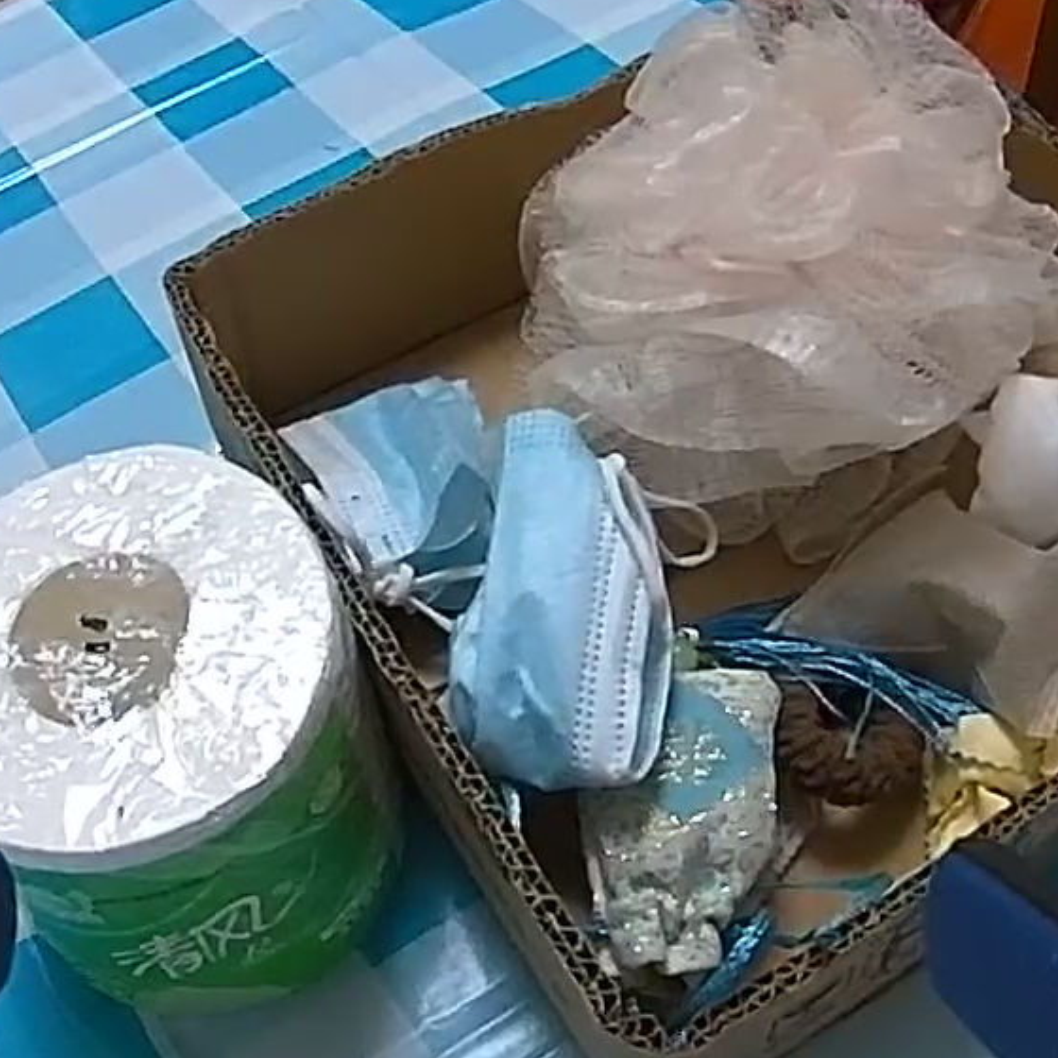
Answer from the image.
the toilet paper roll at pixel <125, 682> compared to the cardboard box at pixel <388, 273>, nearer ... the toilet paper roll
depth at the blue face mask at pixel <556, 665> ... 30.1 centimetres
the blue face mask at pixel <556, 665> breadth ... 4.2 centimetres
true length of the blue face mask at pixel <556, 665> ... 8.1 centimetres
